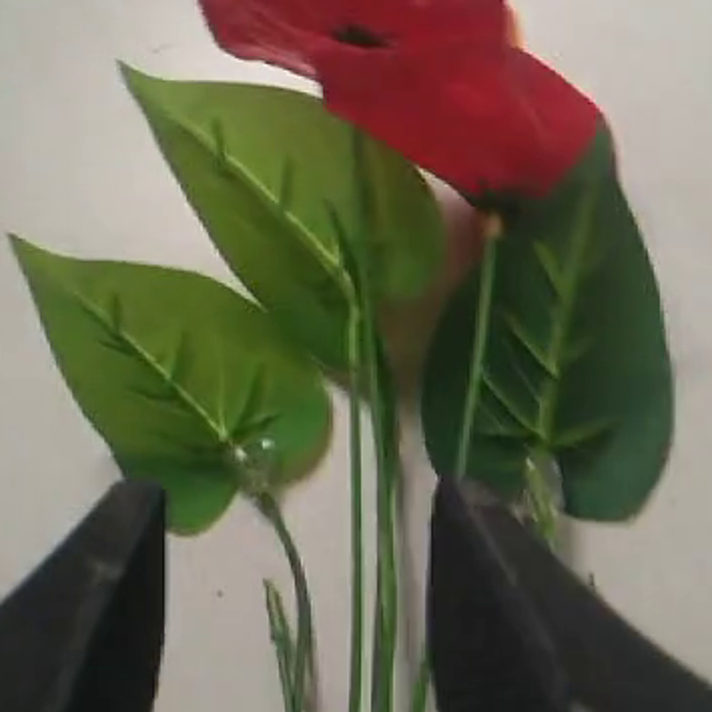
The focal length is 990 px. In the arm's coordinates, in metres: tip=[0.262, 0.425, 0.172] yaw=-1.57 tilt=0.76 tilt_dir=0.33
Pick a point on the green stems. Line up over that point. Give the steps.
Green stems: at (386, 632)
Where the gripper would land: (474, 615)
Gap right in the image ≈ -0.025 m
Gap up in the image ≈ -0.005 m
Image right, in the arm's axes = (cos(yaw), sin(yaw)) = (cos(-1.57), sin(-1.57)) = (0.001, -1.000)
Image up, in the arm's axes = (-sin(yaw), cos(yaw)) = (1.000, 0.001)
Move = gap right × image right + gap up × image up = -0.025 × (0.001, -1.000) + (-0.005) × (1.000, 0.001) = (-0.005, 0.025) m
New position = tip + move = (0.262, 0.425) + (-0.005, 0.025) = (0.257, 0.450) m
Distance to move = √((-0.005)² + 0.025²) = 0.025 m
Already lined up (within 0.02 m)? 0.025 ≥ 0.02, so no
